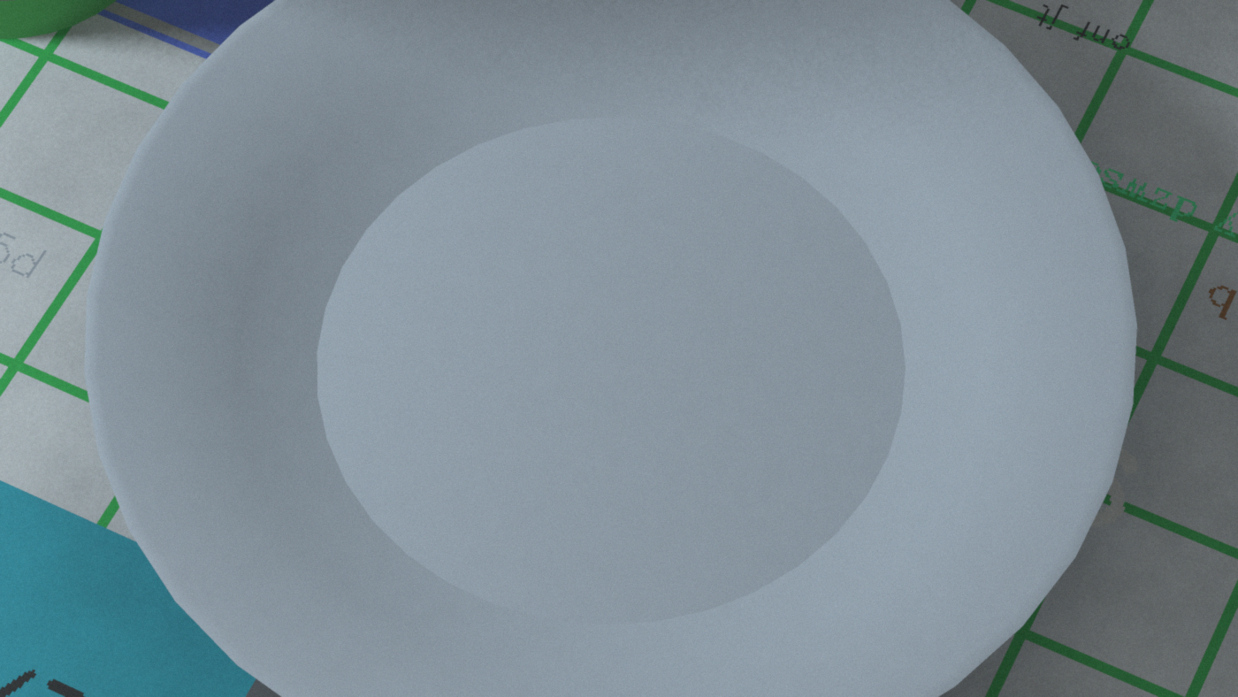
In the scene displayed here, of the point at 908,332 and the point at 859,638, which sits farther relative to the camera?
the point at 908,332

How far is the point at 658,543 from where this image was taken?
74.2cm

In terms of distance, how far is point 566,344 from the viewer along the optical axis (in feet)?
2.517

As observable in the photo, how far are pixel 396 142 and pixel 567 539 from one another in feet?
0.355

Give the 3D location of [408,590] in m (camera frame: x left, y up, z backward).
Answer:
(0.045, -0.051, -0.733)

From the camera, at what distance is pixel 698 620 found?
0.731 m

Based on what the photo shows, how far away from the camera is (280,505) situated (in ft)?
2.429

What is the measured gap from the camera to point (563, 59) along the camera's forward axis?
0.801m

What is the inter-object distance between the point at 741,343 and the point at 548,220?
5.4 cm

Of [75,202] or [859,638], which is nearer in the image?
[859,638]

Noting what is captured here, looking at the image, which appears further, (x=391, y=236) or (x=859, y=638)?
(x=391, y=236)

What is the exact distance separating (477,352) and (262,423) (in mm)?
51

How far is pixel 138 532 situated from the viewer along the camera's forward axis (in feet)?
2.361

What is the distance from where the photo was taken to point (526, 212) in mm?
785

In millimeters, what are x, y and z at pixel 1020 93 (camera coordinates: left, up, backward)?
(-90, 57, -777)

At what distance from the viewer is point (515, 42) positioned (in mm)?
801

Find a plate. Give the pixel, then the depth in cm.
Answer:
[610, 348], 76.7 cm

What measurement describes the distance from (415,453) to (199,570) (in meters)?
0.060
